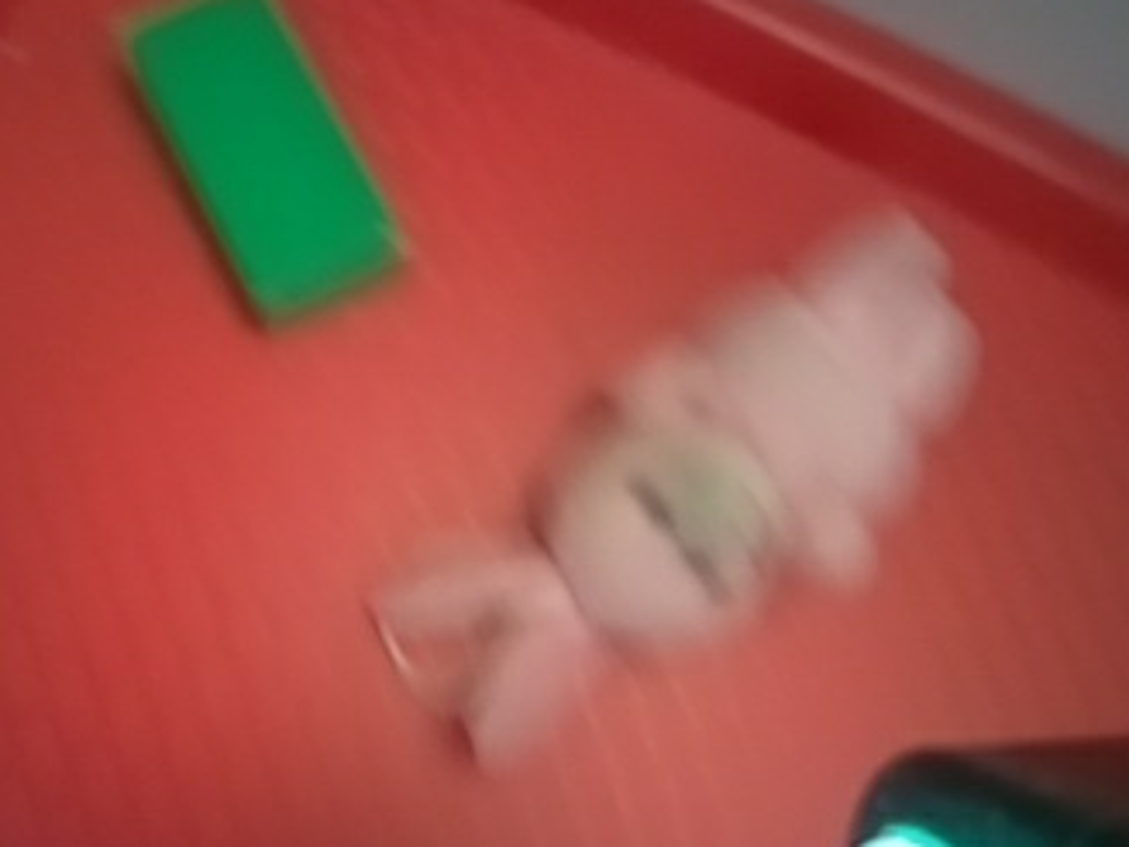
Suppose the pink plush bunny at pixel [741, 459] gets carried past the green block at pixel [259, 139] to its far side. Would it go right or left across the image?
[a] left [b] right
[a] left

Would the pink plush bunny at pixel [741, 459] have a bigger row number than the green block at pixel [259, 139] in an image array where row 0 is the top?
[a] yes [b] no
[a] yes

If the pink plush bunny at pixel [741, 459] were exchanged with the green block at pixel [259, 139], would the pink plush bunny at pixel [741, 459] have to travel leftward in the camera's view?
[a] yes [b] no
[a] yes

